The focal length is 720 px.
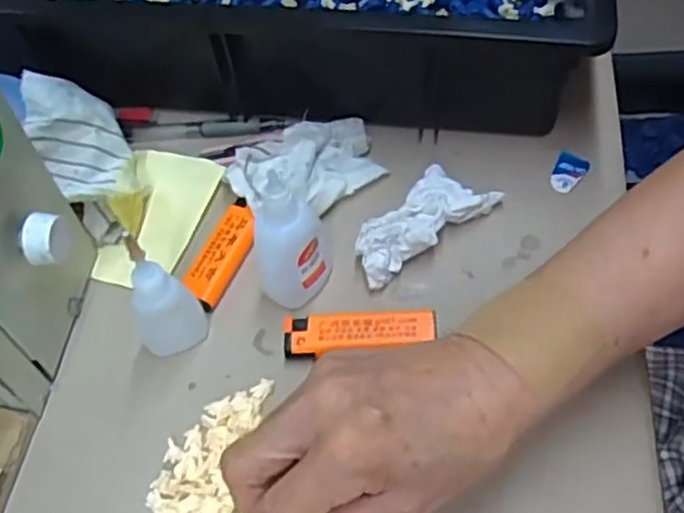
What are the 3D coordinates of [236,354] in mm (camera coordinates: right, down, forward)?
(-57, 53, 390)

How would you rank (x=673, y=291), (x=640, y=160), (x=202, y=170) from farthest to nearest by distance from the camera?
(x=640, y=160) → (x=202, y=170) → (x=673, y=291)

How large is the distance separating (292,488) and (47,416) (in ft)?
0.58

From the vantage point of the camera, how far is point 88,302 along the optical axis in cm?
41.9

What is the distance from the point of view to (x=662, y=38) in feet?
8.33

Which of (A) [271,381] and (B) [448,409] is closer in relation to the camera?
(B) [448,409]

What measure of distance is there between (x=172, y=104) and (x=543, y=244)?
10.54 inches

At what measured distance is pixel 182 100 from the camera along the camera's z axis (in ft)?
1.62

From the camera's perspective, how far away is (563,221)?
0.42 metres

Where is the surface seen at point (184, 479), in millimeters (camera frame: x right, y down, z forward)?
(-76, 108, 347)

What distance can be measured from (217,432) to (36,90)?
252 millimetres

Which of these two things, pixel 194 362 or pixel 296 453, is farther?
pixel 194 362

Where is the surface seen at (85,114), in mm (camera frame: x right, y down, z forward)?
(-163, -90, 457)

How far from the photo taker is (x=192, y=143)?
0.48 metres

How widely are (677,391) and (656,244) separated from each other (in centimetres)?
18.8

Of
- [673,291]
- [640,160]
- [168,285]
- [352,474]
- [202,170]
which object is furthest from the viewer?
[640,160]

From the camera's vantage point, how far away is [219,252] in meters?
0.42

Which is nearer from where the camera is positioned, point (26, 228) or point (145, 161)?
point (26, 228)

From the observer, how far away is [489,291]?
405 millimetres

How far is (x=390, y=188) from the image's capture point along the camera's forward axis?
0.45 m

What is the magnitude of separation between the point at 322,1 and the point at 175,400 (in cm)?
29.9

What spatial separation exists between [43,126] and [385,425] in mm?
307

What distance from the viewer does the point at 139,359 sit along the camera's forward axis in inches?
15.53
